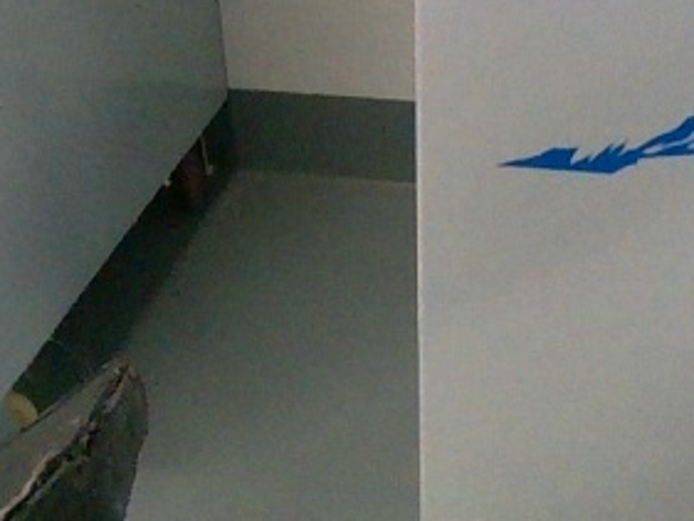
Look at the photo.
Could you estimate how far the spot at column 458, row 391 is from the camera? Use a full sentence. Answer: Looking through the camera, the spot at column 458, row 391 is about 46.5 centimeters away.
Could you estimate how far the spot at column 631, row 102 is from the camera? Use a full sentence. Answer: Looking through the camera, the spot at column 631, row 102 is about 35.6 centimeters away.
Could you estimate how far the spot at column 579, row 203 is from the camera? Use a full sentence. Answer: Looking through the camera, the spot at column 579, row 203 is about 38.7 centimeters away.
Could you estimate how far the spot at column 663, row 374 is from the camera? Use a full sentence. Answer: Looking through the camera, the spot at column 663, row 374 is about 42.2 centimeters away.
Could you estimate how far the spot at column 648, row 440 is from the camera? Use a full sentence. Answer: Looking through the camera, the spot at column 648, row 440 is about 44.7 centimeters away.
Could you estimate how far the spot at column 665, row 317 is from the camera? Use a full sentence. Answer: Looking through the camera, the spot at column 665, row 317 is about 40.5 centimeters away.
